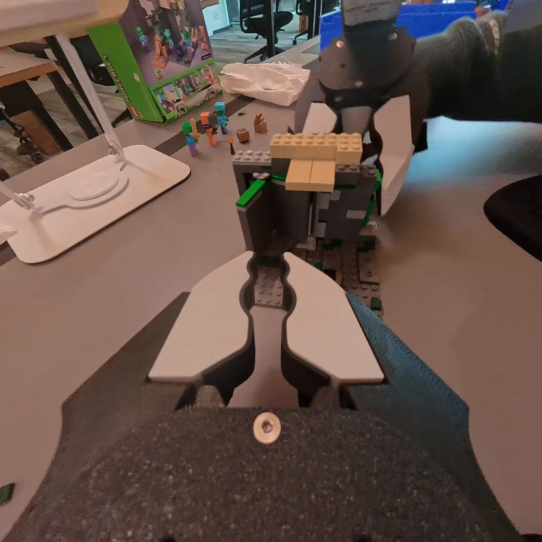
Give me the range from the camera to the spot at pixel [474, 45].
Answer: ~21.5 cm
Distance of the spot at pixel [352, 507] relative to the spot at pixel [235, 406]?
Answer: ~13.6 cm
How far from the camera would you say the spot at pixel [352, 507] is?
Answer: ~3.9 cm
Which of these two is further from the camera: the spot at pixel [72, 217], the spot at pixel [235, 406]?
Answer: the spot at pixel [72, 217]
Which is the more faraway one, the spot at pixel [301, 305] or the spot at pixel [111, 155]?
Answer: the spot at pixel [111, 155]
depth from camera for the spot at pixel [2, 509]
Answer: ~13.2 cm
